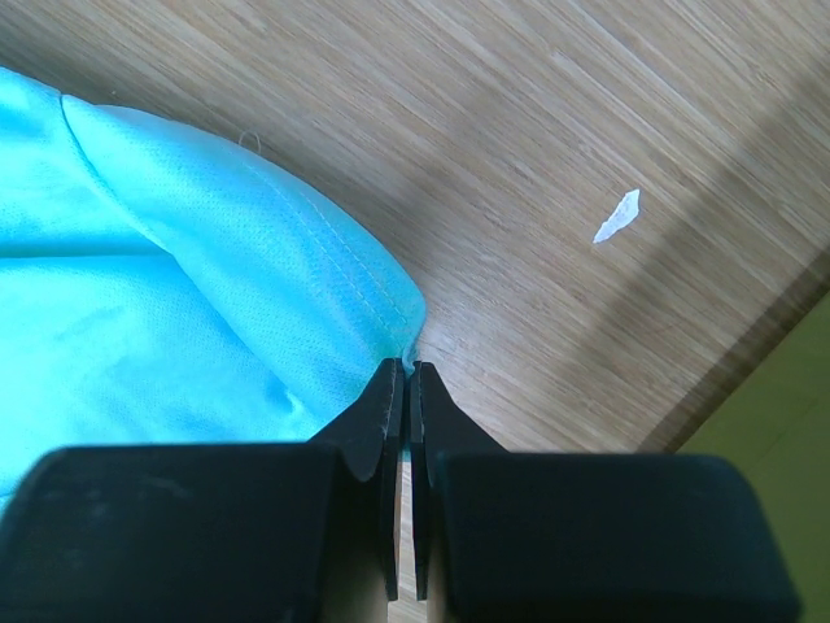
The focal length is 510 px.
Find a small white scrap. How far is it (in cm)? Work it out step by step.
Position in the image: (627, 210)
Edge pixels: (604, 240), (638, 195)
Size in pixels = √((638 − 604)² + (240 − 195)²) = 56 px
Actual size ≈ 2.5 cm
Depth = focal length × actual size / size in pixels = 510 × 2.5 / 56 = 22.8 cm
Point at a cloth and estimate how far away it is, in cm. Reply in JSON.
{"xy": [191, 297], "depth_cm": 19.7}
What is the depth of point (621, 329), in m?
0.240
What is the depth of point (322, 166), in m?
0.213
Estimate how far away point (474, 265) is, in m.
0.228
